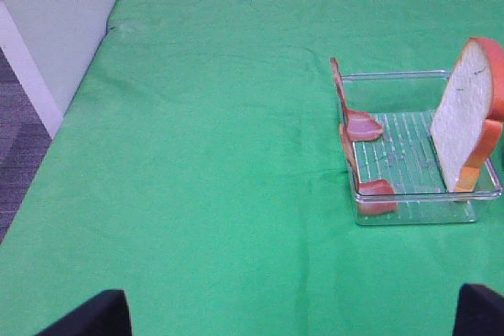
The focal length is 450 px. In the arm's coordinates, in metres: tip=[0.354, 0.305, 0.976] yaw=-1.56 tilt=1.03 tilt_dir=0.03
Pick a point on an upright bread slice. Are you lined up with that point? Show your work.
Upright bread slice: pixel (469, 110)
Spot straight below the gripper: below the picture
Gap right in the picture ~ 0.161 m
Gap up in the picture ~ 0.272 m
Picture right, in the arm's axes = (cos(yaw), sin(yaw)) = (cos(-1.56), sin(-1.56)) = (0.011, -1.000)
Picture up, in the arm's axes = (-sin(yaw), cos(yaw)) = (1.000, 0.011)
Move = gap right * picture right + gap up * picture up = 0.161 * (0.011, -1.000) + 0.272 * (1.000, 0.011) = (0.274, -0.158) m
New position = tip + move = (0.354, 0.305) + (0.274, -0.158) = (0.628, 0.147) m
Distance to move = sqrt(0.274**2 + (-0.158)**2) = 0.316 m
Lined up (within 0.02 m)? 0.316 >= 0.02, so no
